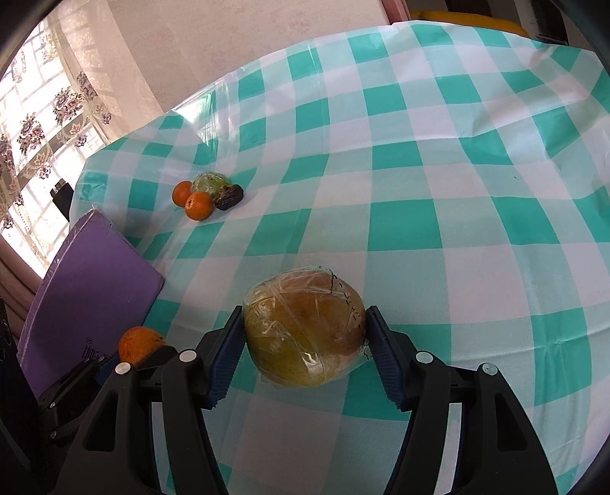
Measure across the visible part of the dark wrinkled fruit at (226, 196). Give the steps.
Physical size ≈ 4.1 cm
Edge pixels: (214, 203), (242, 188)
Size in pixels = √((242 − 214)² + (203 − 188)²) = 32 px
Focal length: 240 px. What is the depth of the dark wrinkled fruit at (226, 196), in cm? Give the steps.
Depth = focal length × physical size / size in pixels = 240 × 4.1 / 32 = 30.7 cm
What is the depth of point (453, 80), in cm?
21.6
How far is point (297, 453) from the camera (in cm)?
9.6
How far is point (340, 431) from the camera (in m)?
0.099
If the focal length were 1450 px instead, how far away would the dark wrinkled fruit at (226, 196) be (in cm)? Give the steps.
Depth = focal length × physical size / size in pixels = 1450 × 4.1 / 32 = 185.8 cm
